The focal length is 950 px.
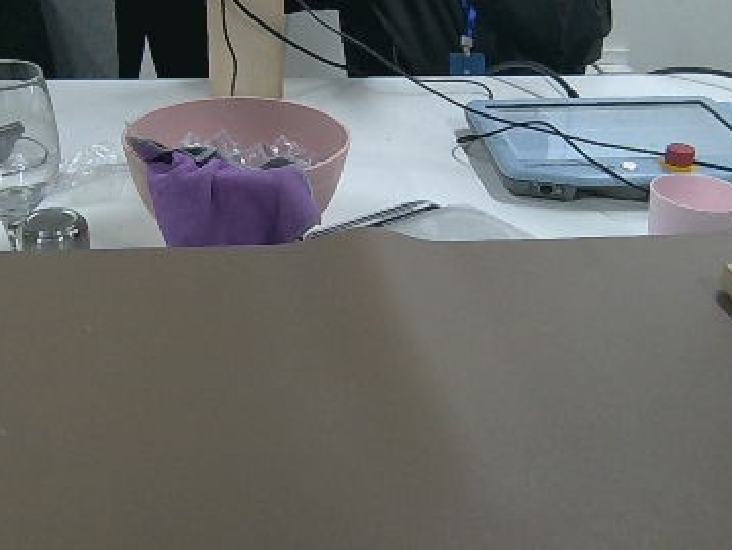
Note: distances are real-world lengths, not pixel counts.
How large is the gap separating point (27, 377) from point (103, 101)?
0.742 meters

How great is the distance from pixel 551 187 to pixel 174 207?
1.316ft

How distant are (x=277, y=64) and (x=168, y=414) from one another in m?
0.780

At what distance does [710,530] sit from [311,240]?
0.993 ft

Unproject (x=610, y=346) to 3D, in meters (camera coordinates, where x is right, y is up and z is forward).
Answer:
(0.134, -0.039, 0.534)

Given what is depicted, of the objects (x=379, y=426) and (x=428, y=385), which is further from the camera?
(x=428, y=385)

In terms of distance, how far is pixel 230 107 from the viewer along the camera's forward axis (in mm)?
892

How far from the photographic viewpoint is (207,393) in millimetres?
476

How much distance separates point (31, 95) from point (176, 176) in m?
0.130

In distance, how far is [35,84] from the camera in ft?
2.010

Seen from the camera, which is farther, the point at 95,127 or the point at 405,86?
the point at 405,86

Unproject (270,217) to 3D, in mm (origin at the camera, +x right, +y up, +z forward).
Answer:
(-73, 44, 729)

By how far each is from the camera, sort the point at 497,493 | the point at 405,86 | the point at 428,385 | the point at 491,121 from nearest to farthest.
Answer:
the point at 497,493 → the point at 428,385 → the point at 491,121 → the point at 405,86

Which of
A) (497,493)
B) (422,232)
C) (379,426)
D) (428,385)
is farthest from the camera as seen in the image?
(422,232)

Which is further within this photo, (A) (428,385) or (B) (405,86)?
(B) (405,86)

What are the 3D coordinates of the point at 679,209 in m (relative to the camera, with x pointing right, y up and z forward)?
(0.246, 0.052, 0.759)

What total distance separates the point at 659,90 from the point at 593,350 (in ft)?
2.671

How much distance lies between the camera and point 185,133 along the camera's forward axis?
869mm

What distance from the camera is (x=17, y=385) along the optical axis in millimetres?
472

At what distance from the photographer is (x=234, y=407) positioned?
468 millimetres

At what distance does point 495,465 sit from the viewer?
44.2 cm

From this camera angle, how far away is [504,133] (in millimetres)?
1033

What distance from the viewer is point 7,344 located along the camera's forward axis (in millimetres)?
503
